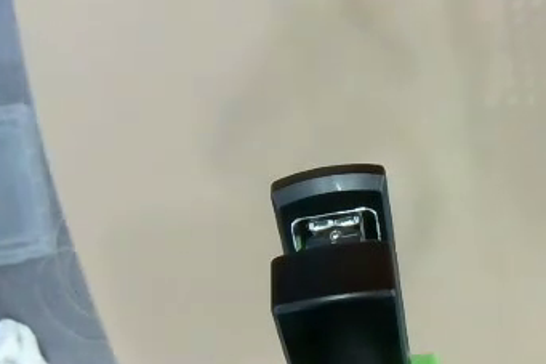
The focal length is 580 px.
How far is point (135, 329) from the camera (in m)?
0.48
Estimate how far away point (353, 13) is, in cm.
41.1
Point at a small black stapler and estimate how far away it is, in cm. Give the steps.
Location: (337, 355)
Opposite edges: (285, 356), (407, 340)
Apparent size = √((407 − 285)² + (356 − 340)²) = 123 px
Real size ≈ 2.6 cm
Distance = focal length × real size / apparent size = 580 × 2.6 / 123 = 12.3 cm
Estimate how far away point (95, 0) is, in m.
0.40
